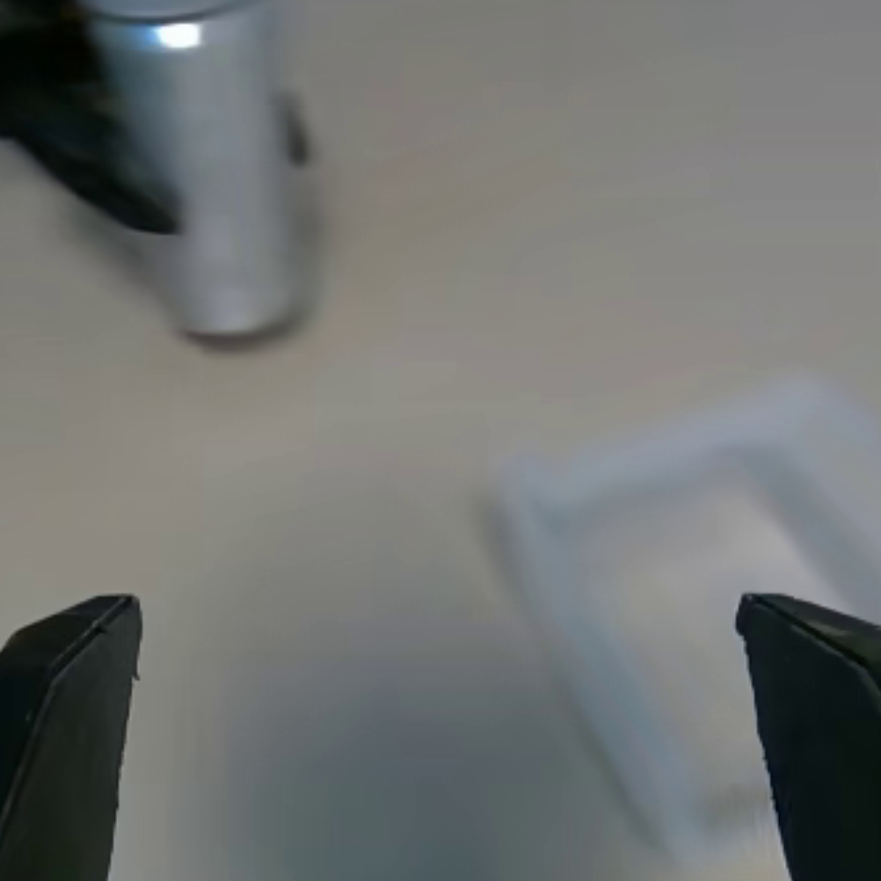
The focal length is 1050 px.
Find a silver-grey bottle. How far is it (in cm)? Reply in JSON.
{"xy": [180, 6], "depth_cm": 29.9}
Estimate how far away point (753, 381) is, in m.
0.34
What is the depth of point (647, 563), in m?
0.30
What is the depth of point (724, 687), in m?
0.27
